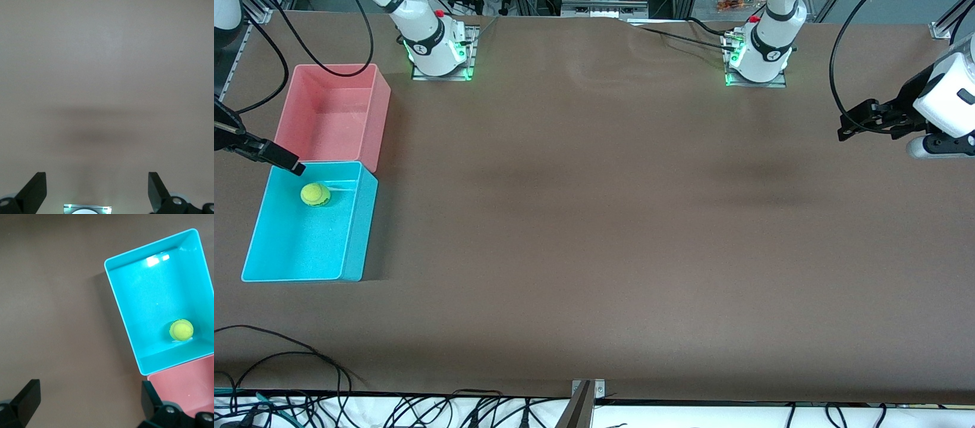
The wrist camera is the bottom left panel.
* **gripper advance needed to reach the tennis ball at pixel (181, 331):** 33 centimeters
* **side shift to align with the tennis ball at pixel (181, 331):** 24 centimeters right
